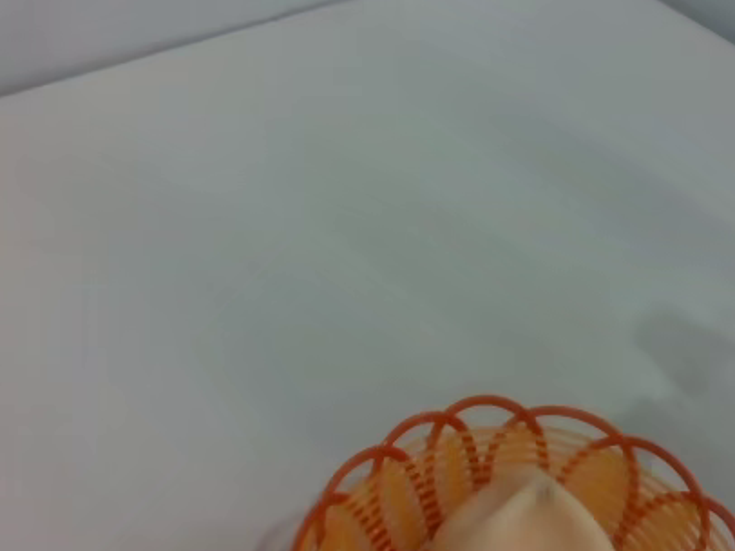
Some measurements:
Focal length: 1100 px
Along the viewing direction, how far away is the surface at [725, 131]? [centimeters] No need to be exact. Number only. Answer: 79
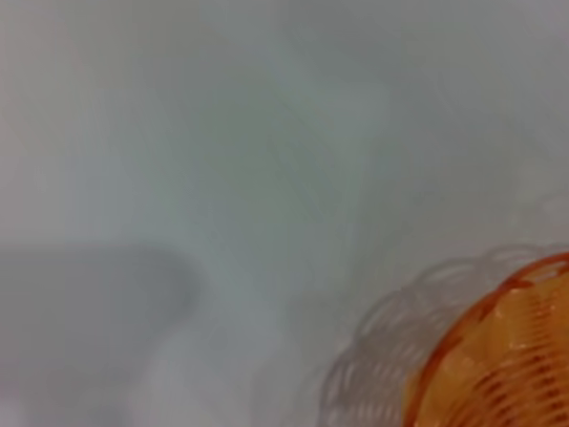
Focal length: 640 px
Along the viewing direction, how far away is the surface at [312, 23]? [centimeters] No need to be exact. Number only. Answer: 29
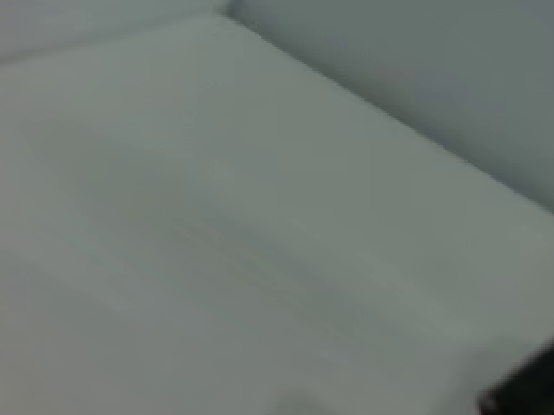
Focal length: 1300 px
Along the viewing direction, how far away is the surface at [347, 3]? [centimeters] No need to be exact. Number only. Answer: 98
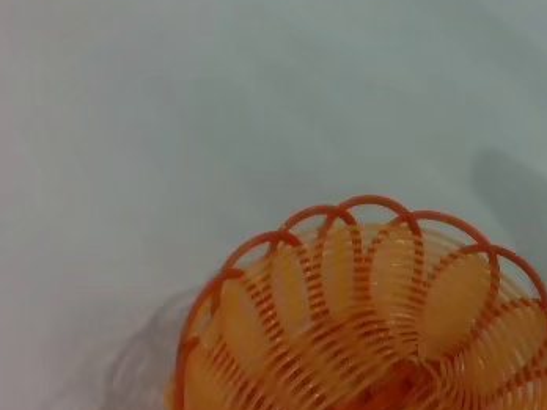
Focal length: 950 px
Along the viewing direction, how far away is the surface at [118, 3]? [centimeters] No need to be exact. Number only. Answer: 49
